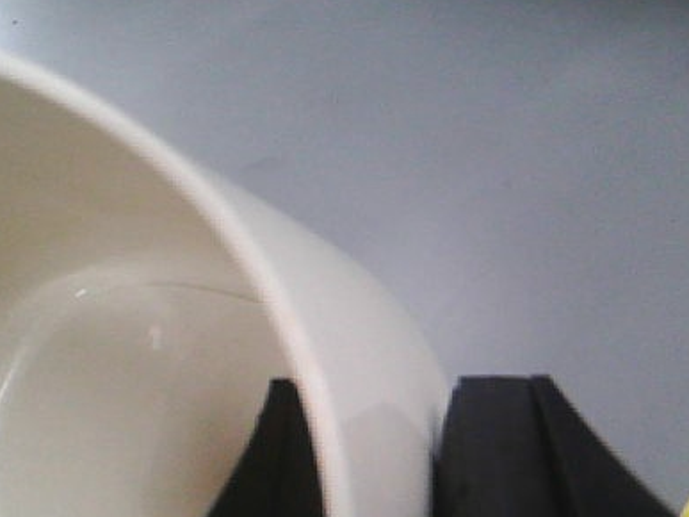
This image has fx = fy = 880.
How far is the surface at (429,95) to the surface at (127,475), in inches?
72.1 in

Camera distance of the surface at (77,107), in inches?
5.1 in

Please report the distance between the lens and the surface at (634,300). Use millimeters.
1454 mm

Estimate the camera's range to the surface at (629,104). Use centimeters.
186.5 cm

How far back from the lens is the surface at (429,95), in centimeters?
194.8 cm

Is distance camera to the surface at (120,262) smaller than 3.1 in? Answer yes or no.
no

